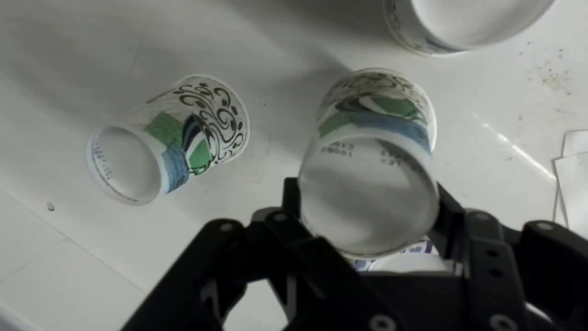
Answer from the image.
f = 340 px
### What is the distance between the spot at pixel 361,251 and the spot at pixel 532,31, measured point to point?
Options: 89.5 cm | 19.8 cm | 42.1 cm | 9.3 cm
19.8 cm

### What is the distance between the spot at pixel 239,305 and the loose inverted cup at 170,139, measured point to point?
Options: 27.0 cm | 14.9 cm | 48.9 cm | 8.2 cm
27.0 cm

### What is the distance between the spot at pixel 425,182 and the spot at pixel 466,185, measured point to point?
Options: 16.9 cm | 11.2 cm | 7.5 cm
16.9 cm

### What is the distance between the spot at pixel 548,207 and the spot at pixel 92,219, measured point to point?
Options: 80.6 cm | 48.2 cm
48.2 cm

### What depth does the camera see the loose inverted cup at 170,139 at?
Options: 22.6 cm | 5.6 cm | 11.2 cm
22.6 cm

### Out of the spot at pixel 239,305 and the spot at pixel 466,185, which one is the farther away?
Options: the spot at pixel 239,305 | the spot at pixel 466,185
the spot at pixel 239,305

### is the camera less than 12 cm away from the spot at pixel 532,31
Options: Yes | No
No

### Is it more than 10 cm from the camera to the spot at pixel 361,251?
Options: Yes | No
Yes

